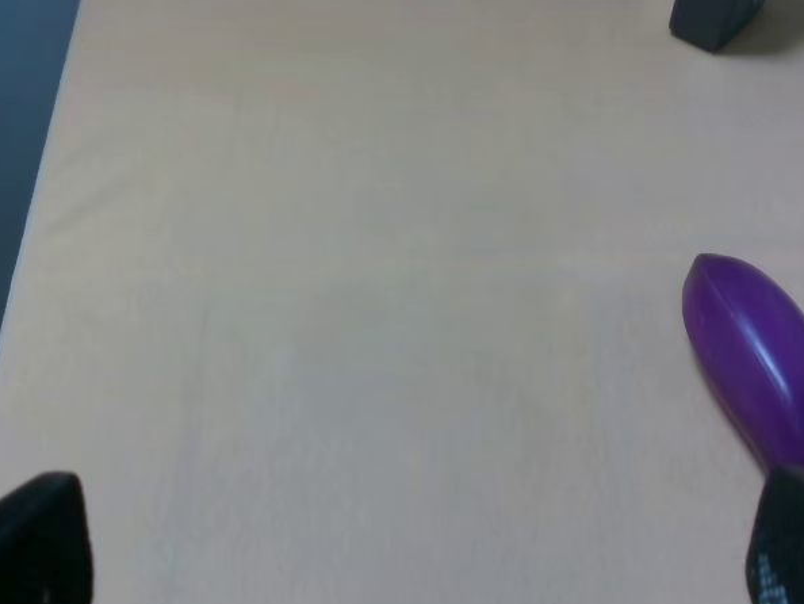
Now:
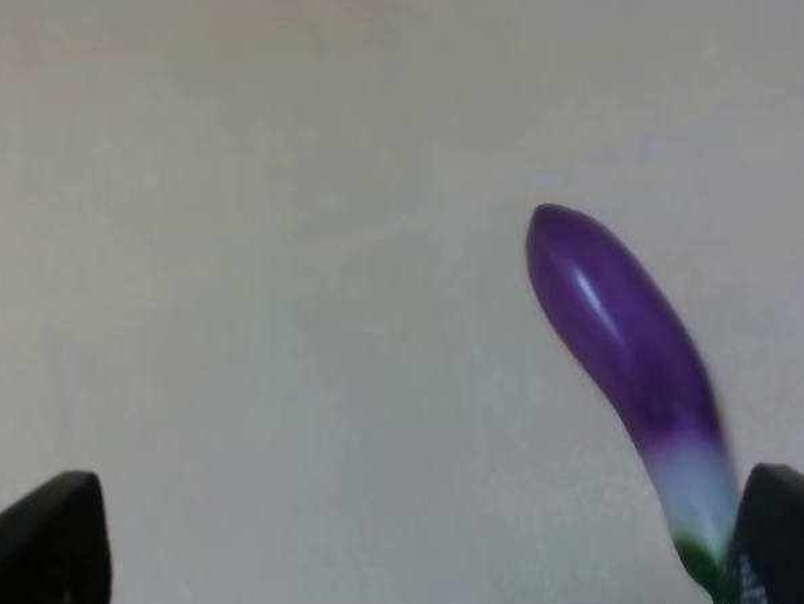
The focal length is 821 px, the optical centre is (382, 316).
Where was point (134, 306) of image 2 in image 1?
[289, 286]
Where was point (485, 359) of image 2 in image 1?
[624, 396]
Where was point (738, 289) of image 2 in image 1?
out of view
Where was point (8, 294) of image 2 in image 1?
[182, 256]
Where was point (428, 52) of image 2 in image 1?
[607, 130]
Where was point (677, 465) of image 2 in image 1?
out of view
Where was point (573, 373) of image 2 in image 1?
[719, 428]
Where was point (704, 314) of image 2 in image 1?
out of view
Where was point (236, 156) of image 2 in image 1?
[412, 183]
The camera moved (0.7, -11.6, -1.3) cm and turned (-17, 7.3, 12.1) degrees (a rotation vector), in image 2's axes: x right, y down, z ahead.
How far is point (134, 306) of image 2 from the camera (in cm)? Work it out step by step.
Same point in image 1: (289, 286)
Lens distortion: small
With the camera's turn undone = (289, 286) rotated by (17, -7.3, -12.1) degrees = (141, 64)
Parallax in y = 64 - 306 = -242 px
Pixels from centre = 64 - 316 = -252 px
Depth = (focal length · move down - pixels from centre · move ahead) / parallax = (821 · (-11.6) - (-252) · (-1.3)) / (-242) = (-9523.6 - 327.6) / (-242) = -9851.2 / (-242) = 40.7 cm
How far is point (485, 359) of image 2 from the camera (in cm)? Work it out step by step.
Same point in image 1: (624, 396)
Lens distortion: small
With the camera's turn undone = (624, 396) rotated by (17, -7.3, -12.1) degrees = (504, 111)
Parallax in y = 111 - 359 = -248 px
Pixels from centre = 111 - 316 = -205 px
Depth = (focal length · move down - pixels from centre · move ahead) / parallax = (821 · (-11.6) - (-205) · (-1.3)) / (-248) = (-9523.6 - 266.5) / (-248) = -9790.1 / (-248) = 39.5 cm
